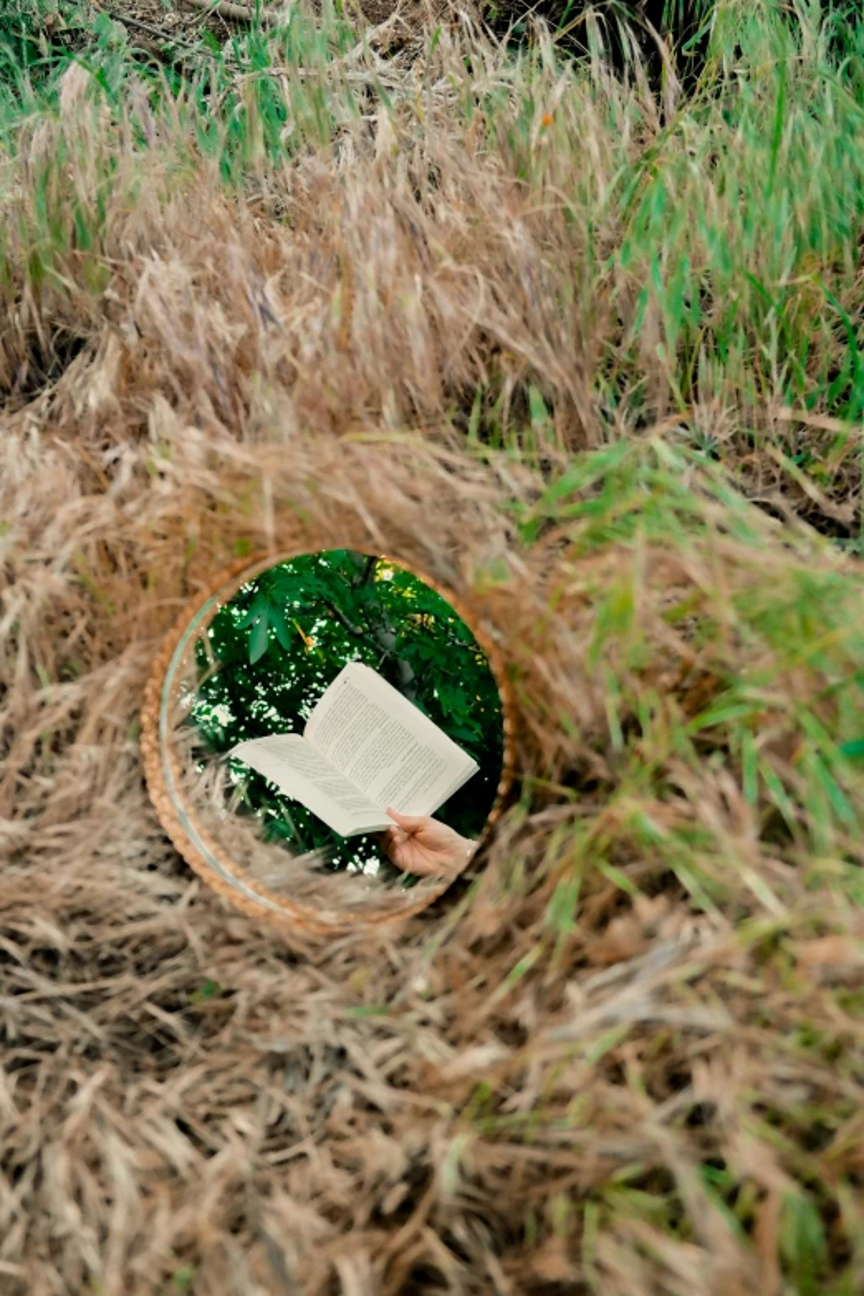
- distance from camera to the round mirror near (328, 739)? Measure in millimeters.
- Around 1471 millimeters
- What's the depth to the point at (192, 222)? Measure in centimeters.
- Around 145.4 centimeters
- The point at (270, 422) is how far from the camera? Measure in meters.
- Around 1.256 meters
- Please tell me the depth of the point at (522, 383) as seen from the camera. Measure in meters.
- Around 1.311 meters
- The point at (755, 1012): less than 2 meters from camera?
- Yes
